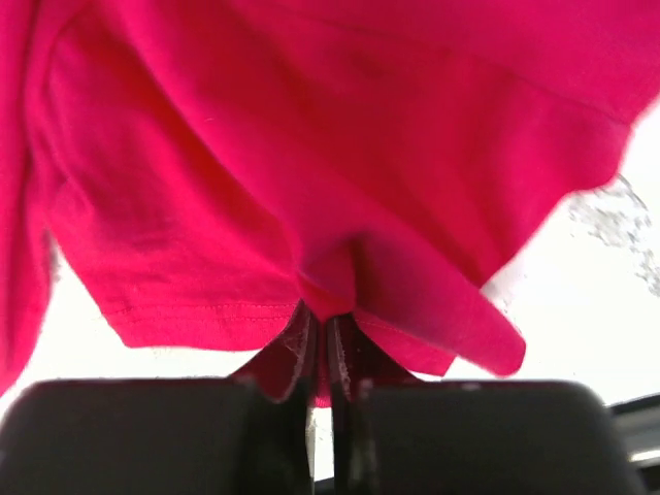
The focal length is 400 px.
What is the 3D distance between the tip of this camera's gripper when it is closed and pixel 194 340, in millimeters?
57

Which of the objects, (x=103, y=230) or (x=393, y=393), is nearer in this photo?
(x=393, y=393)

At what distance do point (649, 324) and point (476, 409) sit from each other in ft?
0.502

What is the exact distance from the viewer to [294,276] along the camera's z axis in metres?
0.137

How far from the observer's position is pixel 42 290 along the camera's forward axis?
160 mm

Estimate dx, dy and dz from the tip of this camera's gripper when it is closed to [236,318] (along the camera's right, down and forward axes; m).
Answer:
(-0.033, 0.006, 0.003)

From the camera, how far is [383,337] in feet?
0.486

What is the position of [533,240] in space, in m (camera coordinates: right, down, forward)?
(0.067, -0.002, 0.130)

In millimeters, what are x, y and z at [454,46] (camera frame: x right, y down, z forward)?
(32, -51, 102)

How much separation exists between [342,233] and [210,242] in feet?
0.153

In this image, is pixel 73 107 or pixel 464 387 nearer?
pixel 464 387

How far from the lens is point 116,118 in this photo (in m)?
0.120

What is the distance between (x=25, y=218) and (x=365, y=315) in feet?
0.417

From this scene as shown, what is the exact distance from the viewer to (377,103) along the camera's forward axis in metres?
0.111

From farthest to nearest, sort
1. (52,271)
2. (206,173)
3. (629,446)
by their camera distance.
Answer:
(629,446) > (52,271) > (206,173)

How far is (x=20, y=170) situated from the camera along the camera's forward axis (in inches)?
5.22

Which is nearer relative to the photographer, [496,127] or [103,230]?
[496,127]

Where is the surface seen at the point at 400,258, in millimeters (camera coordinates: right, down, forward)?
(23, 3, 128)

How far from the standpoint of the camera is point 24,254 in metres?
0.152

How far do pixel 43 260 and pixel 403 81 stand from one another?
145mm

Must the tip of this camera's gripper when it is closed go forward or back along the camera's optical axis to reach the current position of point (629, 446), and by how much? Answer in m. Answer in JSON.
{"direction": "forward", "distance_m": 0.031}

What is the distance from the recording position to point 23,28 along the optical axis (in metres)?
0.109

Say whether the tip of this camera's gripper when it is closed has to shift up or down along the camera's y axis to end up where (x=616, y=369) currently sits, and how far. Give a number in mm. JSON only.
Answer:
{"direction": "down", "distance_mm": 27}

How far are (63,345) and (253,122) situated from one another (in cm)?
14.5

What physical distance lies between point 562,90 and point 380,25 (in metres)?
0.051

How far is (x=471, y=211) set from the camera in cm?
12.3

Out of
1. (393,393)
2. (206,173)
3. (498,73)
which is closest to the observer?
(393,393)
